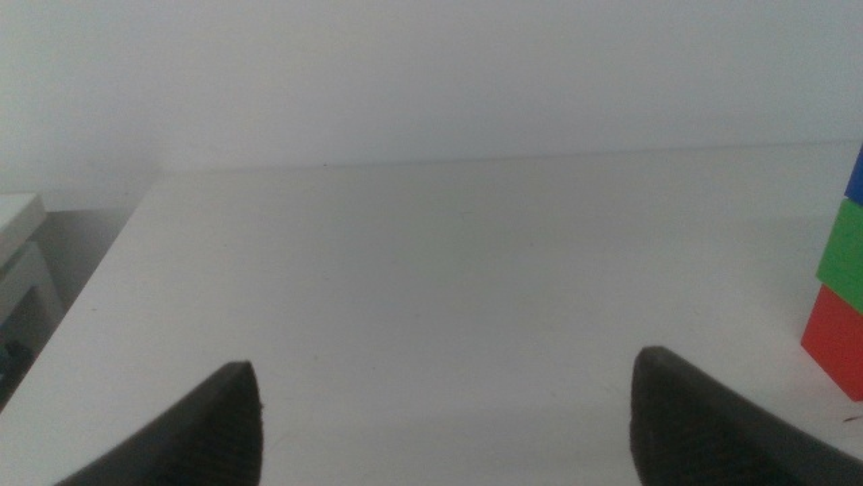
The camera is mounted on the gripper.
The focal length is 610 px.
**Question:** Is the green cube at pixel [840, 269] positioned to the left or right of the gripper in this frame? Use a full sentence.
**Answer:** To grasp the green cube at pixel [840, 269], the jaws have to slide right.

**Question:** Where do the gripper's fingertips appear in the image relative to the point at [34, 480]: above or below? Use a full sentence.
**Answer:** The gripper's fingertips appear above the point at [34, 480] in the image.

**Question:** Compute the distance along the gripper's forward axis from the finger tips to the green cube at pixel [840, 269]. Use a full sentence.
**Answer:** The fingertips would draw level with the green cube at pixel [840, 269] after a forward move of 8 inches.

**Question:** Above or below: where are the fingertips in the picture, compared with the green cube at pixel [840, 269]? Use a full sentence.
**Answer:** In the picture, the fingertips are below the green cube at pixel [840, 269].

